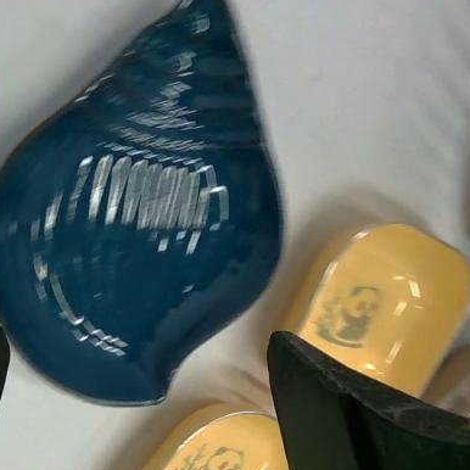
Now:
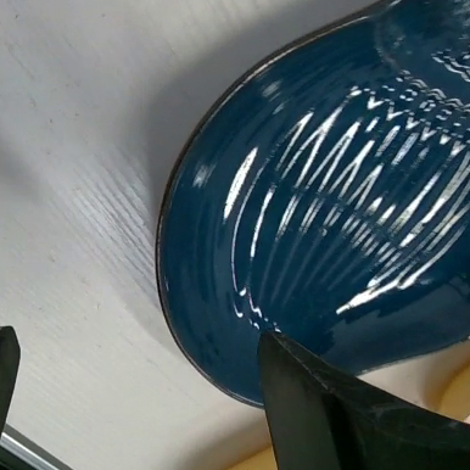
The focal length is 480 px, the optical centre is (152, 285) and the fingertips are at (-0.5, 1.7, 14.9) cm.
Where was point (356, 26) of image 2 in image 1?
[72, 111]
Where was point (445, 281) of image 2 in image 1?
[224, 265]
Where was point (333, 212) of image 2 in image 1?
[119, 238]
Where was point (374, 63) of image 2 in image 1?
[96, 131]
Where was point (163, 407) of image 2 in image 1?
[59, 439]
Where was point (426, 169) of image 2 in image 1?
[167, 192]
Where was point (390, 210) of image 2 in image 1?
[156, 225]
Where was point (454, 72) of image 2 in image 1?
[152, 123]
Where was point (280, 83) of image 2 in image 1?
[36, 159]
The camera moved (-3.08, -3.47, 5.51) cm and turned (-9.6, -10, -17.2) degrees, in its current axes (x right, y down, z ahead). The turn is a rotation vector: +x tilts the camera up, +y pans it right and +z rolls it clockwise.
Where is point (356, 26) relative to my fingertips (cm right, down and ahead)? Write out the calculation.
Match in image 1: (72, 111)
Lens distortion: small
Without the rotation = (72, 111) rotated by (9.6, 10, 17.2) degrees = (224, 10)
Disparity in x = 224 − 356 = -132 px
Pixels from centre = 224 − 152 = 72 px
Depth = (focal length × move right − pixels from centre × move ahead) ÷ disparity = (480 × (-3.08) − 72 × 5.51) ÷ (-132) = (-1478.4 − 396.72) ÷ (-132) = -1875.12 ÷ (-132) = 14.2 cm
Right of the camera ≈ 6.1 cm
Down from the camera ≈ -7.8 cm
From the fingertips = (right, down, depth) − fingertips = (6.1, -7.8, 14.2) − (-0.5, 1.7, 14.9) = (6.6, -9.5, -0.7) cm
Between the fingers? no
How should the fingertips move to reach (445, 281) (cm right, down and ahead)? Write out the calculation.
Match in image 1: (224, 265)
Lens distortion: small
Without the rotation = (224, 265) rotated by (9.6, 10, 17.2) degrees = (329, 218)
Disparity in x = 329 − 445 = -116 px
Pixels from centre = 329 − 152 = 177 px
Depth = (focal length × move right − pixels from centre × move ahead) ÷ disparity = (480 × (-3.08) − 177 × 5.51) ÷ (-116) = (-1478.4 − 975.27) ÷ (-116) = -2453.67 ÷ (-116) = 21.2 cm
Right of the camera ≈ 13.1 cm
Down from the camera ≈ -0.2 cm
From the fingertips = (right, down, depth) − fingertips = (13.1, -0.2, 21.2) − (-0.5, 1.7, 14.9) = (13.6, -1.9, 6.3) cm
Between the fingers? no
